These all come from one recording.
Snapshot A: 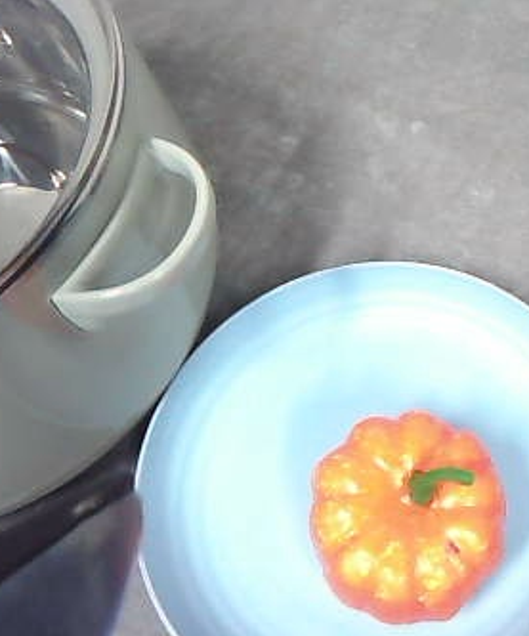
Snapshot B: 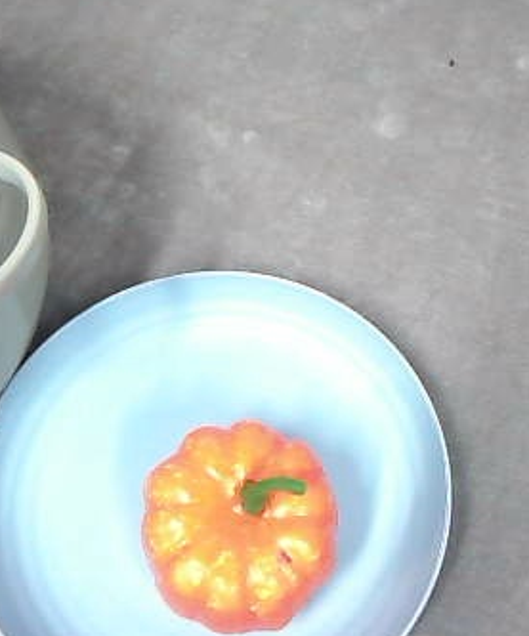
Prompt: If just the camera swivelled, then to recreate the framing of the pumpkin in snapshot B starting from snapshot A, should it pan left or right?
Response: right

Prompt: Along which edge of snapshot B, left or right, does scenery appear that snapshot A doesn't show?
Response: right

